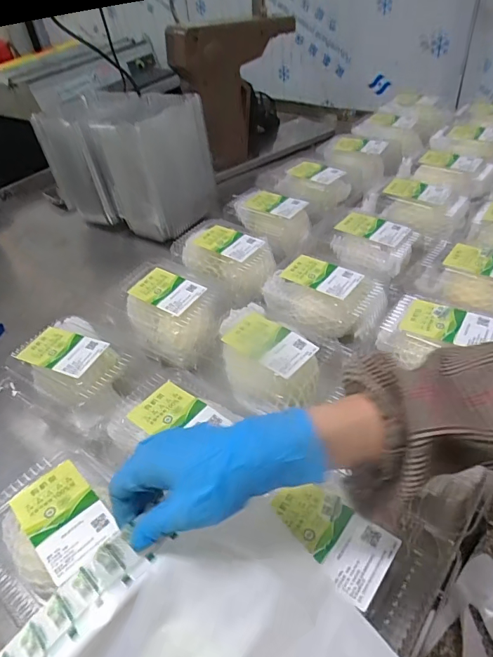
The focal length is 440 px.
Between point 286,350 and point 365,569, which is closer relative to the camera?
point 365,569

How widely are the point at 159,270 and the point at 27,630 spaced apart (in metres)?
0.444

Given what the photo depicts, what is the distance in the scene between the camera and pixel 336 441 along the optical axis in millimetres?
293

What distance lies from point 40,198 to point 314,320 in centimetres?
81.0

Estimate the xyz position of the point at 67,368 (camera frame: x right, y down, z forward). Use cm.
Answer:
(-20.9, 4.7, 51.4)

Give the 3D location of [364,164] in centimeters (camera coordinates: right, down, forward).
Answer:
(23.8, -33.2, 89.4)

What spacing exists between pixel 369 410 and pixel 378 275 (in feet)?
1.240

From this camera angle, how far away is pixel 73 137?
0.822 meters

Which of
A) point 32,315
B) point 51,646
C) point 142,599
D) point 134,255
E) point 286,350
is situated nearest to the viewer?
point 51,646

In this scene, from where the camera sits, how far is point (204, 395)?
1.597 ft

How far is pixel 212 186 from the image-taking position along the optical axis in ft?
3.123

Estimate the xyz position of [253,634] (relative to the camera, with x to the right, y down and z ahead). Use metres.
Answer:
(0.004, 0.205, 0.296)

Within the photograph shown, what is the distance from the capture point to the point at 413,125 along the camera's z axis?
950 mm

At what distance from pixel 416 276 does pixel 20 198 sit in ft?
3.039

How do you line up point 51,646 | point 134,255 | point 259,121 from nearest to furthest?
point 51,646 → point 134,255 → point 259,121

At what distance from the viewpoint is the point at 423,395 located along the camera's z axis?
272 mm

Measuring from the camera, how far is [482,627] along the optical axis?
1.065 metres

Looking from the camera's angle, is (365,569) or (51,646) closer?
(51,646)

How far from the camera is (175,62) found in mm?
961

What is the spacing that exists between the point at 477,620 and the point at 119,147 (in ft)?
4.313

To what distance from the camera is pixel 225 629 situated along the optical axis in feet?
0.973

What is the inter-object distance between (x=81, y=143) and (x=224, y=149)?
42.5 centimetres

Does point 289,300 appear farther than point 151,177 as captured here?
No
